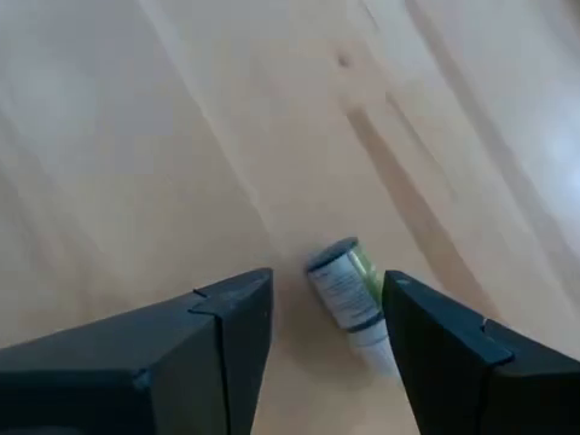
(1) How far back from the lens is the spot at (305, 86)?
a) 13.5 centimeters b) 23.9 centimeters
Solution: a)
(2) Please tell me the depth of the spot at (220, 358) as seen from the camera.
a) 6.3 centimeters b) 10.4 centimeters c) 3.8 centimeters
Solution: a)
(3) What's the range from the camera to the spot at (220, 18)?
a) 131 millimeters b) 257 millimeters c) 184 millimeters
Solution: a)
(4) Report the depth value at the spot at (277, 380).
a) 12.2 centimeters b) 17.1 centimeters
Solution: a)
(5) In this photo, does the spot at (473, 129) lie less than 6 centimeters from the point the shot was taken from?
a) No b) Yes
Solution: a)
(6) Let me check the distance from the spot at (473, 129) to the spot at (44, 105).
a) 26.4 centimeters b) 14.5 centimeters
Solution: b)
